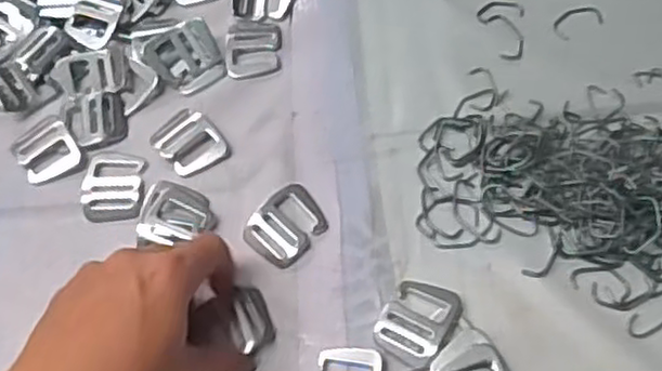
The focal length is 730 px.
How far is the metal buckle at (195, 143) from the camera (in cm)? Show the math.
Edges: (174, 114), (218, 163)
Real span ~ 4.1 cm
Apparent span = sqrt((218 - 174)**2 + (163 - 114)**2) = 66 px
Depth = focal length * real span / apparent span = 730 * 4.1 / 66 = 45.3 cm
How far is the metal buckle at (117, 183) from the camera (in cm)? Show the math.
Edges: (113, 152), (113, 221)
Real span ~ 4.2 cm
Apparent span = 221 - 152 = 69 px
Depth = focal length * real span / apparent span = 730 * 4.2 / 69 = 44.4 cm
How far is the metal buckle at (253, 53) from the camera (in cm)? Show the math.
Edges: (251, 20), (251, 79)
Real span ~ 3.9 cm
Apparent span = 79 - 20 = 59 px
Depth = focal length * real span / apparent span = 730 * 3.9 / 59 = 48.3 cm
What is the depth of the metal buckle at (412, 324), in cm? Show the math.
Edges: (437, 286), (397, 359)
Real span ~ 4.5 cm
Apparent span = sqrt((437 - 397)**2 + (359 - 286)**2) = 83 px
Depth = focal length * real span / apparent span = 730 * 4.5 / 83 = 39.6 cm
